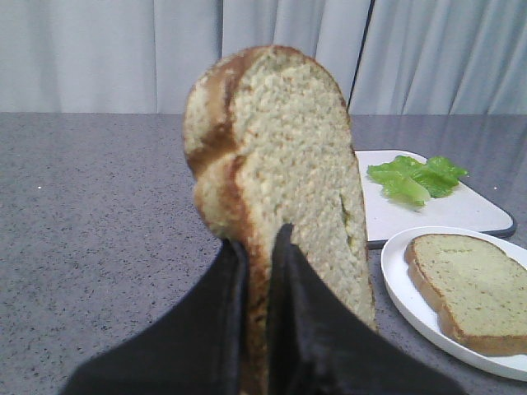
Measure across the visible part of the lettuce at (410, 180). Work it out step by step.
True size ≈ 11.0 cm
Opposite edges: (374, 180), (457, 182)
Size in pixels = √((457 - 374)² + (182 - 180)²) = 83 px
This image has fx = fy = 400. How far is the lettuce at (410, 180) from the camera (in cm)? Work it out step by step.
Distance from the camera = focal length × true size / size in pixels = 400 × 11.0 / 83 = 53.0 cm
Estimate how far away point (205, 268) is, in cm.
37.5
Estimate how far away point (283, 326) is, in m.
0.09
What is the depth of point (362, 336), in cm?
7.2
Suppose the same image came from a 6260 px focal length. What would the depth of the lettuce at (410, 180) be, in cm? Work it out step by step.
Distance from the camera = focal length × true size / size in pixels = 6260 × 11.0 / 83 = 829.6 cm
